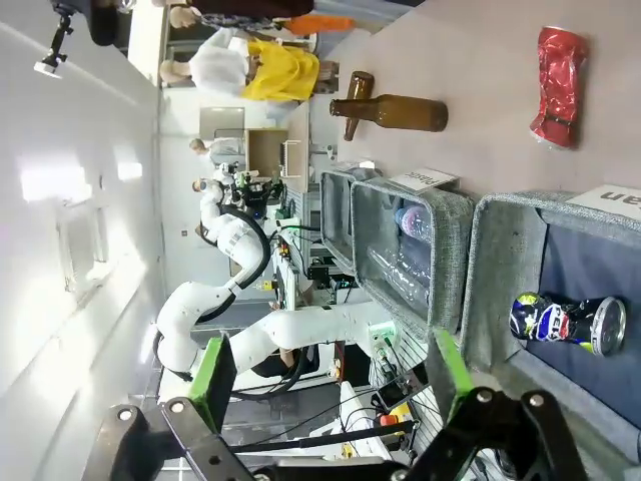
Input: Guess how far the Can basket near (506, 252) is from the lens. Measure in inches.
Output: It's about 15.3 inches away.
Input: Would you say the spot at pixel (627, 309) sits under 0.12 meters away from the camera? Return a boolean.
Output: false
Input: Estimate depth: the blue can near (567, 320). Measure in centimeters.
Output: Depth: 28.0 centimeters.
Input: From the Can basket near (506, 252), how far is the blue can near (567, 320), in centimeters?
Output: Around 12.7 centimeters, point to point.
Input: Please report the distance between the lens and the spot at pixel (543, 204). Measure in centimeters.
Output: I'd say 27.2 centimeters.
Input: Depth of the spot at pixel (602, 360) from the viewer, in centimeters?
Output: About 27.2 centimeters.
